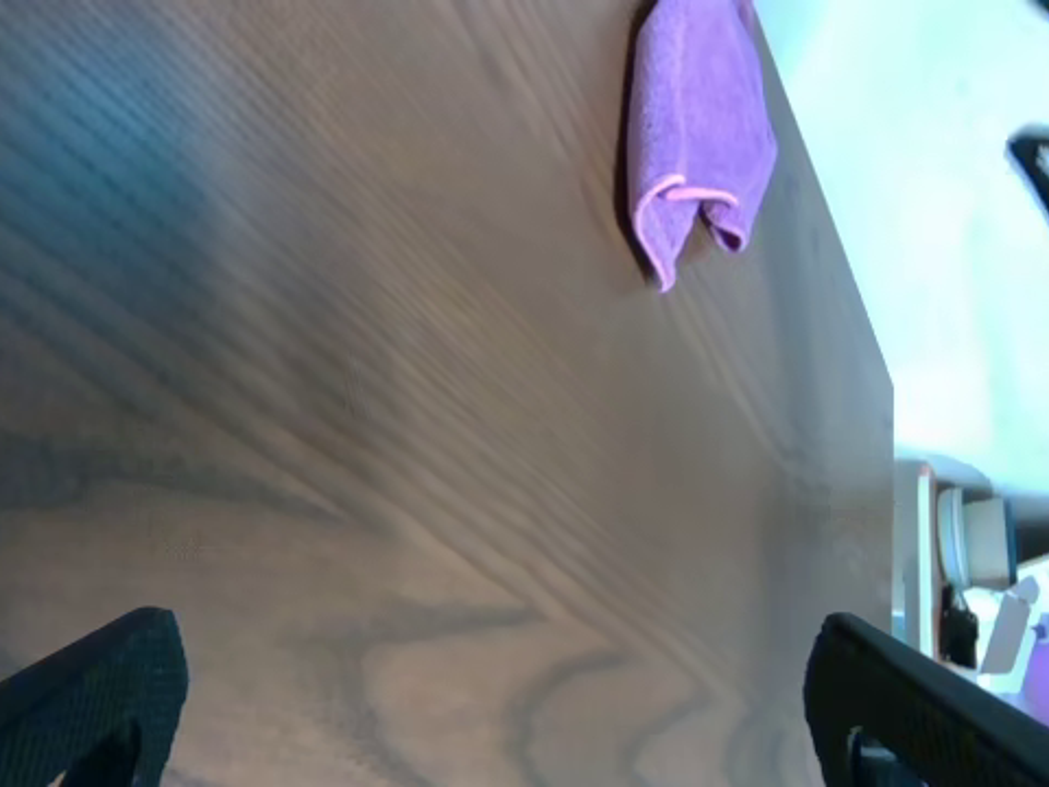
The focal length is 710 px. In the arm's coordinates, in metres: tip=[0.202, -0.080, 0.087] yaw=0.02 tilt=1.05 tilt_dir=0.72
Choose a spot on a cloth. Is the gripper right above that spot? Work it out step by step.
Cloth: pixel (704, 149)
Where the gripper would land: (114, 582)
Gap right in the picture ≈ 0.286 m
Gap up in the picture ≈ 0.208 m
Picture right, in the arm's axes = (cos(yaw), sin(yaw)) = (cos(0.02), sin(0.02)) = (1.000, 0.020)
Picture up, in the arm's axes = (-sin(yaw), cos(yaw)) = (-0.020, 1.000)
Move = gap right * picture right + gap up * picture up = 0.286 * (1.000, 0.020) + 0.208 * (-0.020, 1.000) = (0.282, 0.214) m
Target = tip + move = (0.202, -0.080) + (0.282, 0.214) = (0.484, 0.134) m
Distance to move = sqrt(0.282^2 + 0.214^2) = 0.354 m
Lined up (within 0.02 m)? 0.354 >= 0.02, so no
